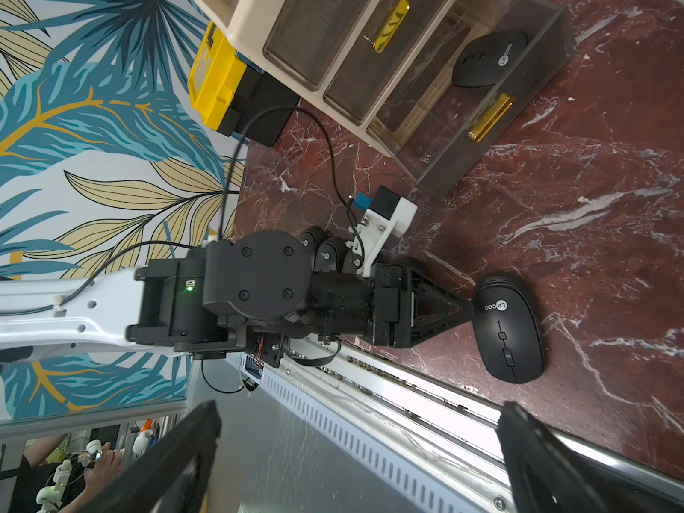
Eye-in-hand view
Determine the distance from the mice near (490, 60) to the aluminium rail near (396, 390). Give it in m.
0.376 m
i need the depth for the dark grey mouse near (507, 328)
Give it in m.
0.267 m
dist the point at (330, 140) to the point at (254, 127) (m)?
0.210 m
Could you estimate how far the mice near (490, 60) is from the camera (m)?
0.302 m
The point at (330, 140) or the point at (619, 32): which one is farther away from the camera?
the point at (330, 140)
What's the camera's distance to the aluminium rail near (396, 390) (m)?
0.371 m
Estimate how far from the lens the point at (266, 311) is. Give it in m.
0.188 m
